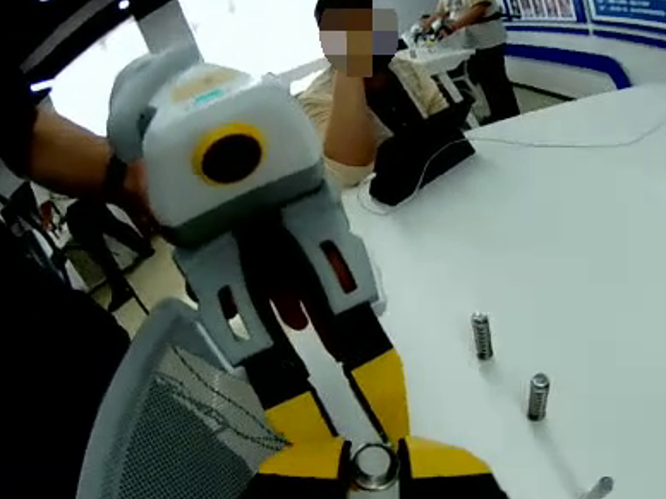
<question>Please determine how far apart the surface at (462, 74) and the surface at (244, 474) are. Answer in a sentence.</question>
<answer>The real-world distance between the surface at (462, 74) and the surface at (244, 474) is approximately 2482 mm.</answer>
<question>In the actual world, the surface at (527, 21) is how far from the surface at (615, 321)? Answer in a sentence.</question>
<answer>The segment joining the surface at (527, 21) and the surface at (615, 321) has a length of 3580 mm.</answer>
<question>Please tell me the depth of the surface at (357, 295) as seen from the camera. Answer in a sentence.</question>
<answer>Along the camera's viewing axis, the surface at (357, 295) is 147 mm out.</answer>
